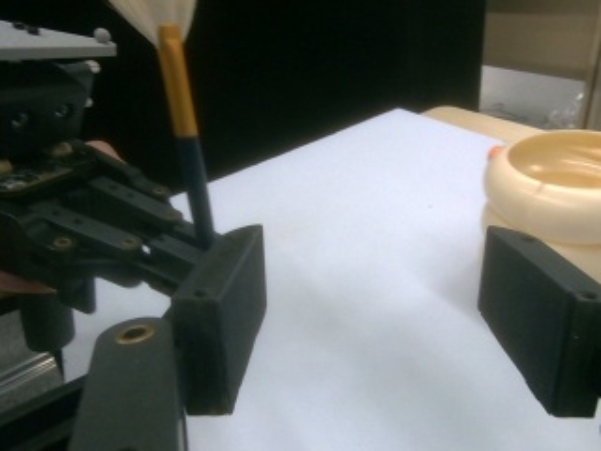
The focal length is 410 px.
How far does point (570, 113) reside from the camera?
2.08 meters

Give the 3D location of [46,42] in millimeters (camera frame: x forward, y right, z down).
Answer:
(174, -102, -74)

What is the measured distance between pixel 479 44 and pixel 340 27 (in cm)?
53.3

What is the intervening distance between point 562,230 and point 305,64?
0.77 meters

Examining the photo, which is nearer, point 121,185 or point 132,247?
point 132,247

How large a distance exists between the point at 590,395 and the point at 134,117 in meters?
0.79

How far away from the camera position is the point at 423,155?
485mm

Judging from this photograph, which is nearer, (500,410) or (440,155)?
(500,410)

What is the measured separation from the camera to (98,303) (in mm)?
370

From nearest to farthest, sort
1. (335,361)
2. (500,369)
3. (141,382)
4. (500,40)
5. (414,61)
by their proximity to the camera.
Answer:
(141,382) < (500,369) < (335,361) < (414,61) < (500,40)

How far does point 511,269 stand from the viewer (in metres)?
0.09

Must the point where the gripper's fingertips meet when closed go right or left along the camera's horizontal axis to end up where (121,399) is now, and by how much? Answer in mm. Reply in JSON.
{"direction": "left", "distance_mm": 42}

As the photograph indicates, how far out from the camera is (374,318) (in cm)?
29.1

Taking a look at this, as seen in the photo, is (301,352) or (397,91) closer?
(301,352)

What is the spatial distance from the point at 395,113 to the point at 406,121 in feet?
0.13

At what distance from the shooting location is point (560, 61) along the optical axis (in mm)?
1446

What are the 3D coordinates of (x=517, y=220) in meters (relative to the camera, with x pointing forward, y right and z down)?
(0.230, 0.128, -0.003)

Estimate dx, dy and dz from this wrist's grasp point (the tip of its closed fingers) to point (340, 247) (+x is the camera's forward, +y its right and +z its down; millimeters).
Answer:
(256, 19, 13)

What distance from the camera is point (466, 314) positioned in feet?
0.91

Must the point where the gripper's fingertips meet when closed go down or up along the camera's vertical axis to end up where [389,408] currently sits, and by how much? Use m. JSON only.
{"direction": "down", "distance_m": 0.100}

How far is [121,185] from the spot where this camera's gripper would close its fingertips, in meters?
0.14

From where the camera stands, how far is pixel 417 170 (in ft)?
1.50

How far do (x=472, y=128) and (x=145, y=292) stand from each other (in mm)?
467

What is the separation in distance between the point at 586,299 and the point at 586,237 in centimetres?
17.8

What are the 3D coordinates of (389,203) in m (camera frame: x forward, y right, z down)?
(0.410, 0.091, -0.022)

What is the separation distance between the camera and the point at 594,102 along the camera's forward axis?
4.637ft

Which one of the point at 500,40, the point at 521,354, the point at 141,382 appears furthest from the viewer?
the point at 500,40
